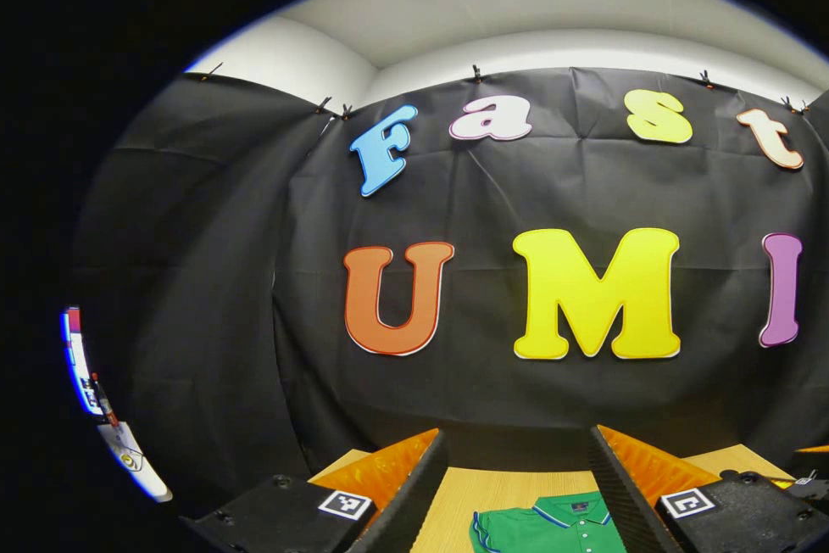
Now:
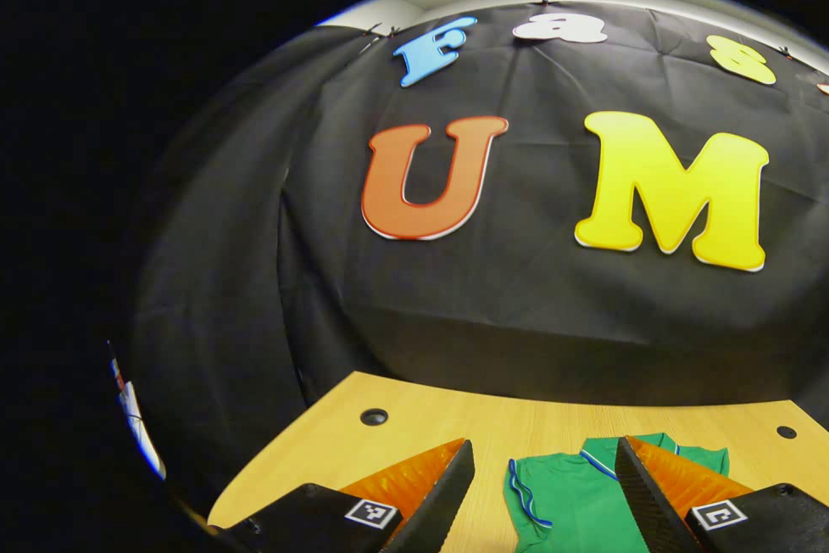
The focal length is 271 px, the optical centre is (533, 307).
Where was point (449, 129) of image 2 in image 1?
[407, 254]
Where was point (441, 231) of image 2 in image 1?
[411, 349]
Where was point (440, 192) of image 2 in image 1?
[406, 316]
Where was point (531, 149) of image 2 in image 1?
[473, 274]
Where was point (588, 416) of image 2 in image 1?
[545, 481]
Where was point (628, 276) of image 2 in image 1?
[562, 378]
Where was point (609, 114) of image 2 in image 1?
[533, 234]
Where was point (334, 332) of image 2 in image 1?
[333, 419]
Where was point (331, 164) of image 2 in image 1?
[317, 279]
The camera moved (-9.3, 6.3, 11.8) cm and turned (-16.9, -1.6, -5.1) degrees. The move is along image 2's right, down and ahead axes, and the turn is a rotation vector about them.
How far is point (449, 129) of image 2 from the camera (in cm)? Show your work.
In image 1: (407, 254)
Lens distortion: too large to triangulate
Depth ≈ 37.5 cm
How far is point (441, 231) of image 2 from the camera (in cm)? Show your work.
In image 1: (411, 349)
Lens distortion: too large to triangulate
Depth ≈ 42.3 cm
